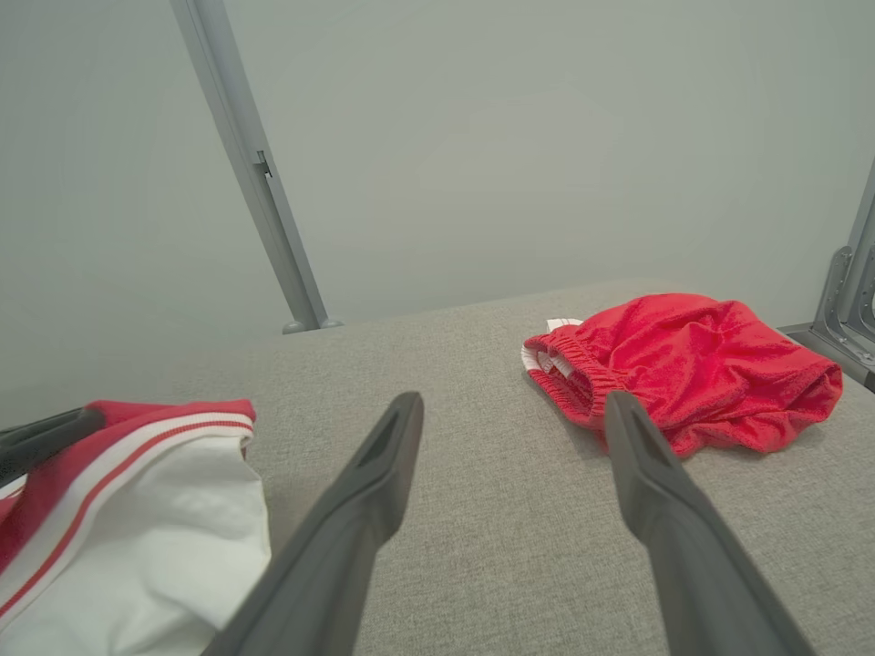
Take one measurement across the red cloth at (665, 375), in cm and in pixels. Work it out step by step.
Actual span ~ 17.2 cm
Endpoints: (538, 383), (837, 366)
Span in pixels = sqrt((837 - 538)**2 + (383 - 366)**2) = 299 px
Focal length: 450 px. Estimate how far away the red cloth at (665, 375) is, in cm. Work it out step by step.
Distance from the camera = focal length * actual span / span in pixels = 450 * 17.2 / 299 = 25.9 cm
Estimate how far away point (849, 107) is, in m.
0.698
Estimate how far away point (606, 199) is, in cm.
72.3
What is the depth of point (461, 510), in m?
0.231
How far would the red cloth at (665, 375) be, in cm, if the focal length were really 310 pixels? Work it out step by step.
Distance from the camera = focal length * actual span / span in pixels = 310 * 17.2 / 299 = 17.8 cm
